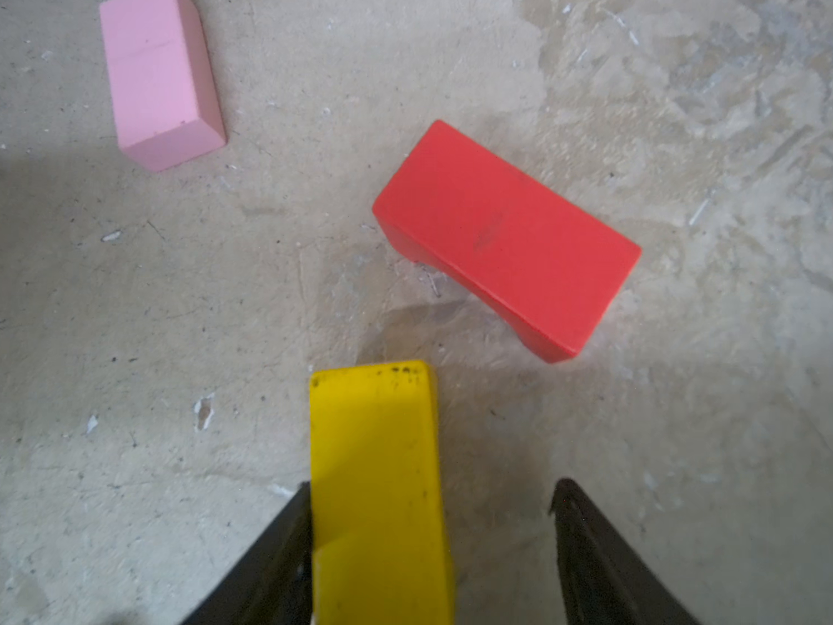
Prompt: If the yellow block at (378,478) were shoved straight toward the red arch block at (504,235), which way would it slide in the camera's view, left or right?
Response: Right

Prompt: If the picture were gradually cropped from its right side, which of the yellow block at (378,478) or the red arch block at (504,235) would survive longer?
Response: The yellow block

Prompt: Scanning this image left to right, as in English, would you reach the pink block at (158,74) after or before the centre?
Response: Before

Prompt: Dragging both straight at the camera, does the pink block at (158,74) reach it before the yellow block at (378,478)?
Response: No

Prompt: If the items were listed from top to bottom as they appear in the image, would the pink block at (158,74) come after the red arch block at (504,235)?
Response: No

Prompt: If the image is revealed gradually from the bottom up, which of the yellow block at (378,478) or the red arch block at (504,235) appears first?
Response: The yellow block

